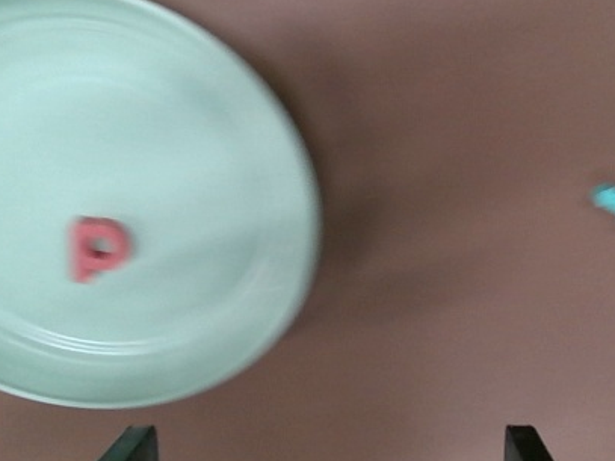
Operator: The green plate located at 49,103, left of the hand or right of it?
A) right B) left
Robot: B)
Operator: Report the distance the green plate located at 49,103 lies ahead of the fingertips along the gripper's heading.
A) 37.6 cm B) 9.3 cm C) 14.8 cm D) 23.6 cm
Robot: B)
